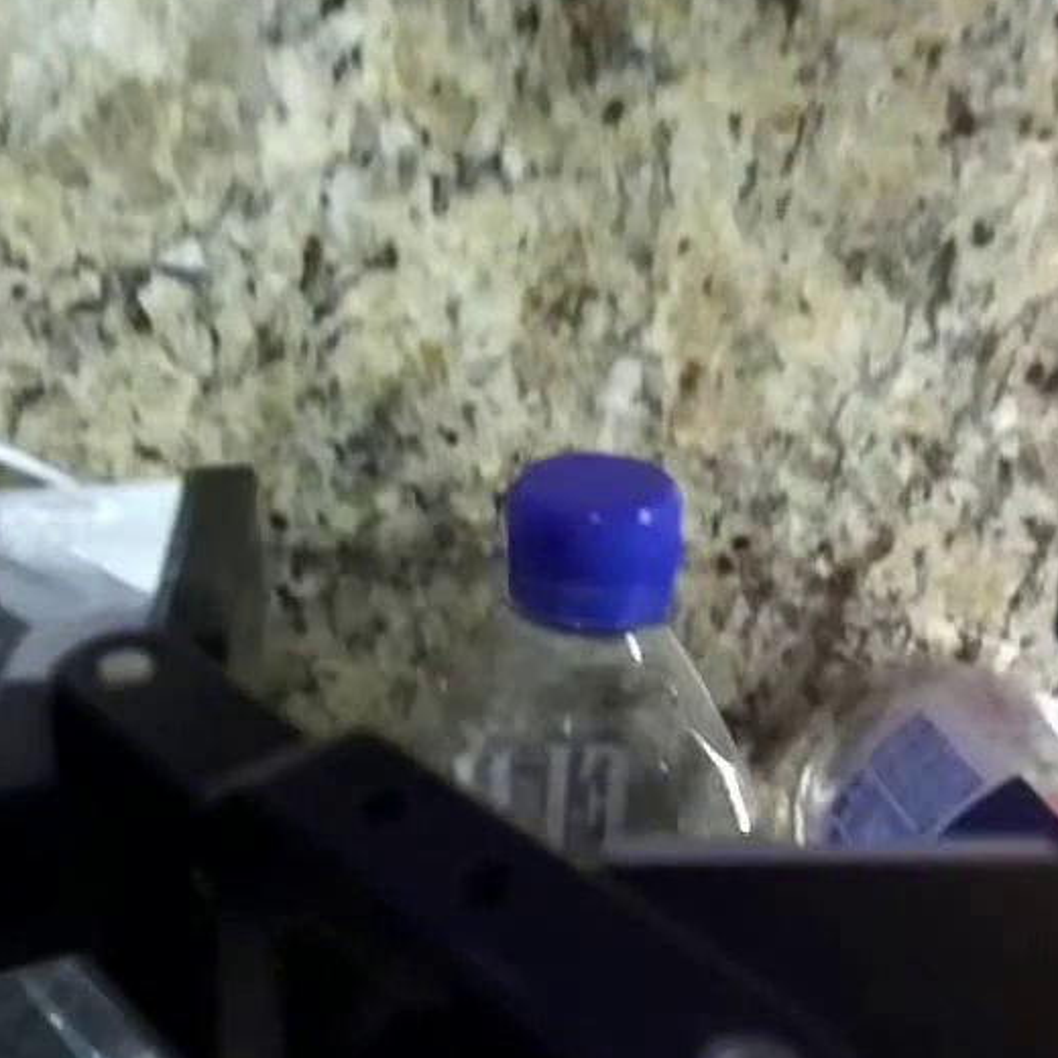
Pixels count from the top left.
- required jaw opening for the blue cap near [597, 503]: 2.9 cm
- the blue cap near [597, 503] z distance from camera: 24.7 cm
